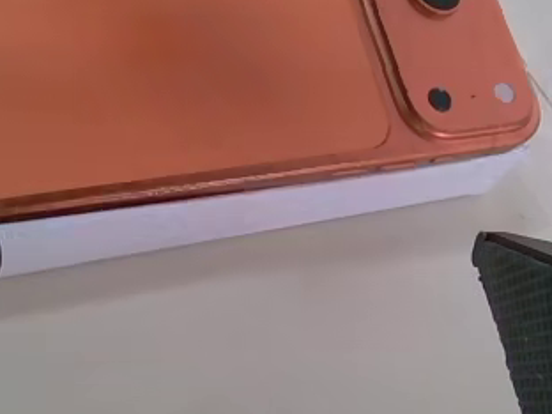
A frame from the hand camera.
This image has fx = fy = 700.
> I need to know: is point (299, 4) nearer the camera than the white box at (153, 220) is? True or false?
false
